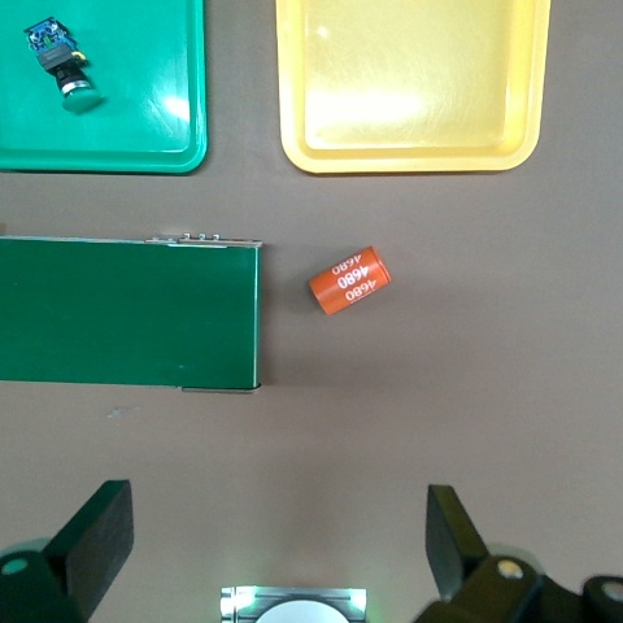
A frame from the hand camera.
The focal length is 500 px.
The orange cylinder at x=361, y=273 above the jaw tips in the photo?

Yes.

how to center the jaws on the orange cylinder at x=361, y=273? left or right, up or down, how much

0.061m right and 0.059m up.

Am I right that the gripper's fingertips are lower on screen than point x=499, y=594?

No.

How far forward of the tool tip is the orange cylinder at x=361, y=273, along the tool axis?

~0.381m.

